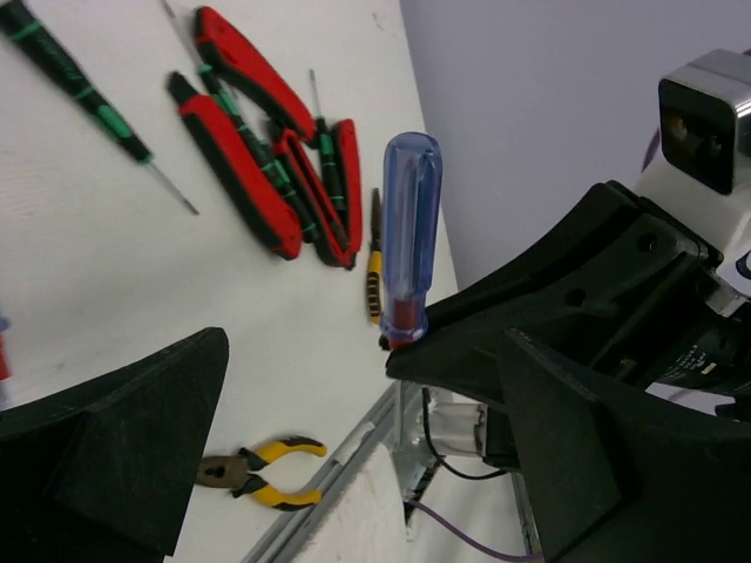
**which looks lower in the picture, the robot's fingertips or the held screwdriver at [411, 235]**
The robot's fingertips.

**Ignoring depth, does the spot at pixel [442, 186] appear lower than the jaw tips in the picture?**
No.

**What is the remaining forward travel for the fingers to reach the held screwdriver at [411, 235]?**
1.0 in forward.

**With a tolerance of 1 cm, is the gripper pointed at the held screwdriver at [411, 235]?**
no

